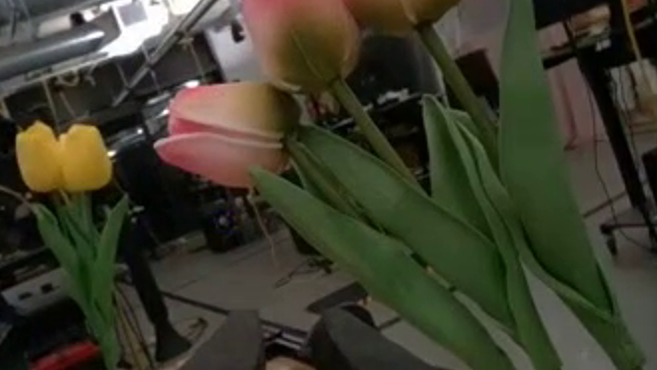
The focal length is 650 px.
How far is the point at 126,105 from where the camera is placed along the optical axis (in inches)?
220.90

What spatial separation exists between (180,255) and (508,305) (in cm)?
663.4

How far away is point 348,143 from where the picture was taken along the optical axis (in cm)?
20.4

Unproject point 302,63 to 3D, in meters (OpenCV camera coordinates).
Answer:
(-0.009, -0.036, 0.198)

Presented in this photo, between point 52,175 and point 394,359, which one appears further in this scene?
point 52,175

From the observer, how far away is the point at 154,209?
627.3 centimetres

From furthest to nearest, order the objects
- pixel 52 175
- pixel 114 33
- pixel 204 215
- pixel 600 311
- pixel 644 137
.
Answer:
pixel 204 215
pixel 114 33
pixel 644 137
pixel 52 175
pixel 600 311

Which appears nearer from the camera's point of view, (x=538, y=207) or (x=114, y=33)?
(x=538, y=207)

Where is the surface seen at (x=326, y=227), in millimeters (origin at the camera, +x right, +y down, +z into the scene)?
(-1, 12, 192)

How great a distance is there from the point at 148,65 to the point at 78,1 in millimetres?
1023

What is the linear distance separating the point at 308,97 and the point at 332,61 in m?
0.013

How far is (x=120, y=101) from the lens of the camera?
18.312 ft

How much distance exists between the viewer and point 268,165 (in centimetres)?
20.6

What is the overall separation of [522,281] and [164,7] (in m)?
5.511

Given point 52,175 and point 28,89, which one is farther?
point 28,89

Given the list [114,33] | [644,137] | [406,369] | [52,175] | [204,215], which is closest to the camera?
[406,369]

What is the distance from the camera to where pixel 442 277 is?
0.194 m

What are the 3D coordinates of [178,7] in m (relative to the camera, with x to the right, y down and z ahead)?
(-1.247, -1.465, 5.324)

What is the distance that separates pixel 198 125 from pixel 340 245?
6.1 cm

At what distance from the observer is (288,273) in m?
4.953

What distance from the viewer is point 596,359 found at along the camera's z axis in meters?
2.310

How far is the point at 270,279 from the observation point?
490.3 cm

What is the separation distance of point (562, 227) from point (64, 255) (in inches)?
14.72
